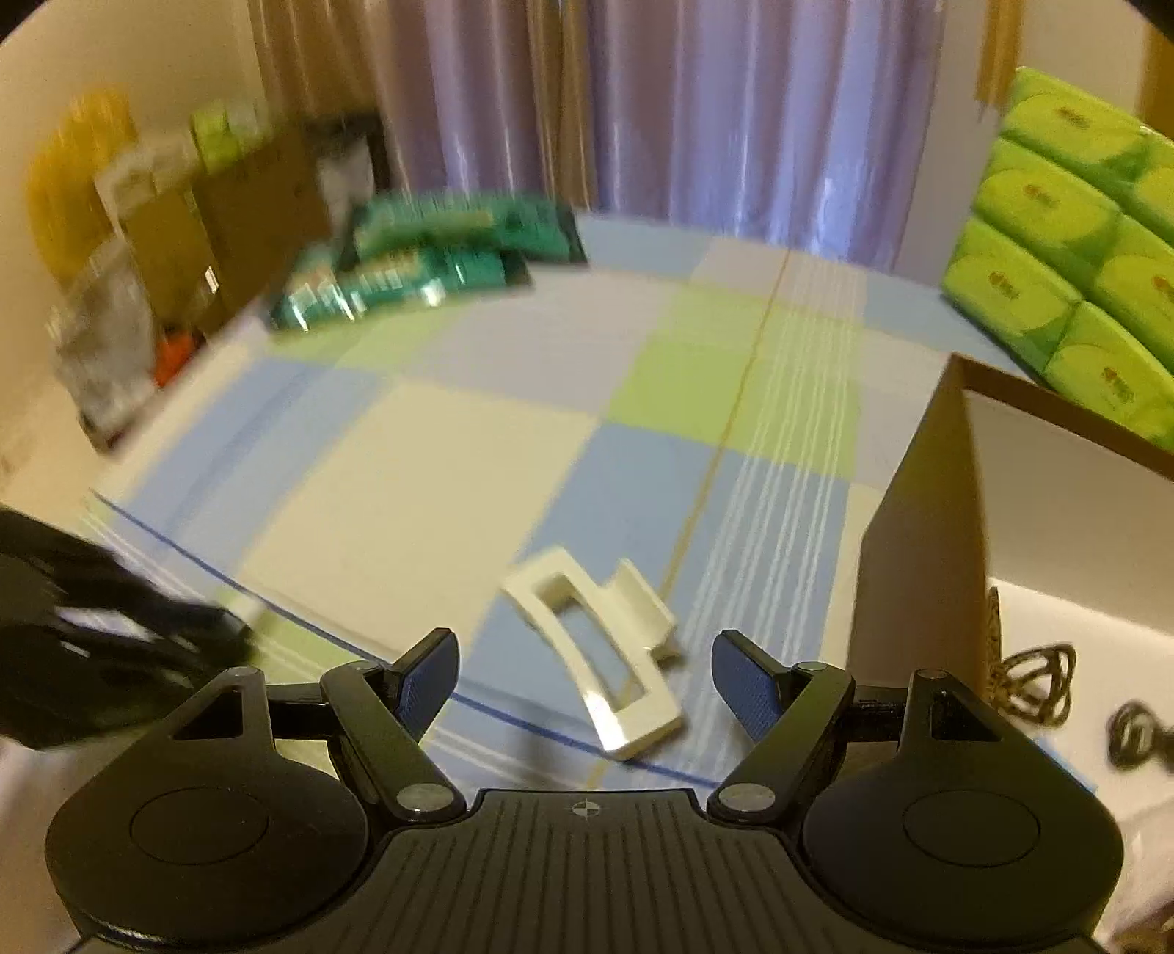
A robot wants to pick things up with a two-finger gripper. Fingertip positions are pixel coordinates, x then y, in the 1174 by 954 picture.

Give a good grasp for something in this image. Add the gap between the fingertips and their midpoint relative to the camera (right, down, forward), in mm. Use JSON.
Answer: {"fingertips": [[531, 694], [666, 599]], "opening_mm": 68, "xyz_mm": [7, 54, 215]}

